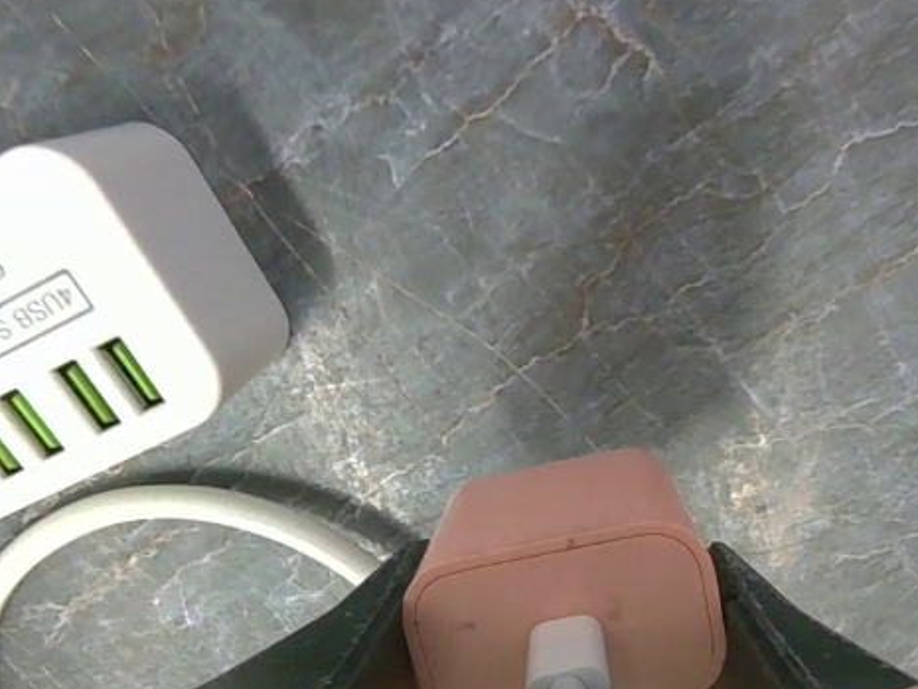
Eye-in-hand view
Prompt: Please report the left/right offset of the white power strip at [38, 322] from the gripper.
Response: Centering the tool tip on the white power strip at [38, 322] calls for a sideways translation of 8.5 cm to the left.

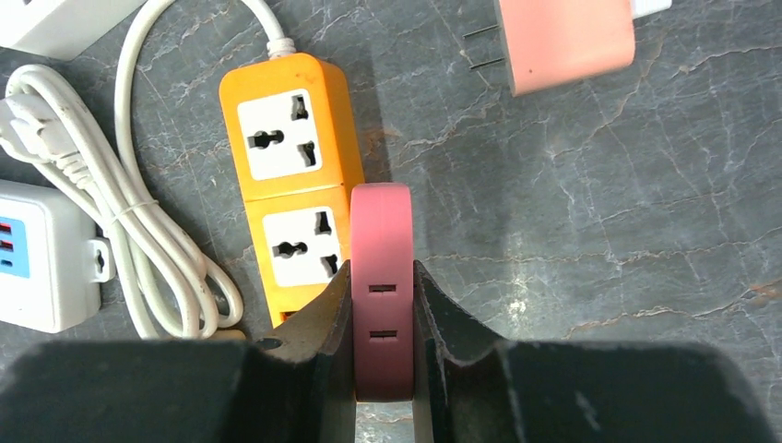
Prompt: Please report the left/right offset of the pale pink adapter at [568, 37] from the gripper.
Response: Centering the tool tip on the pale pink adapter at [568, 37] calls for a sideways translation of 6.5 cm to the right.

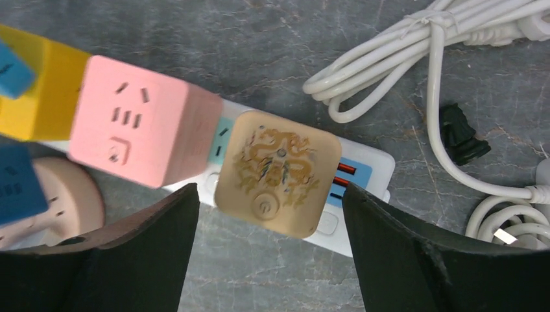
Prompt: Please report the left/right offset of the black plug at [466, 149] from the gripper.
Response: Centering the tool tip on the black plug at [466, 149] calls for a sideways translation of 13.4 cm to the right.

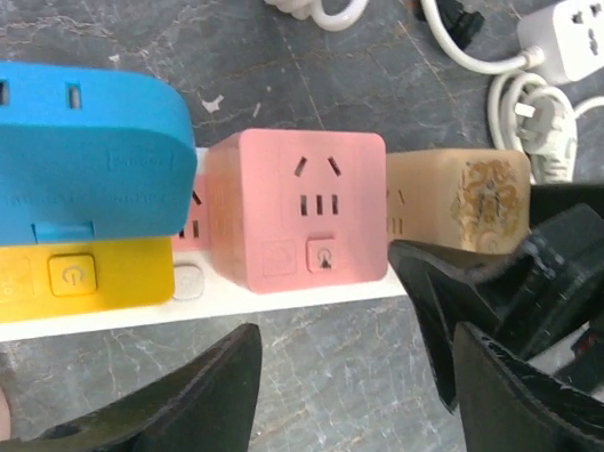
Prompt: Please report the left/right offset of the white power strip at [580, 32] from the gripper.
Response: Centering the tool tip on the white power strip at [580, 32] calls for a sideways translation of 14.4 cm to the right.

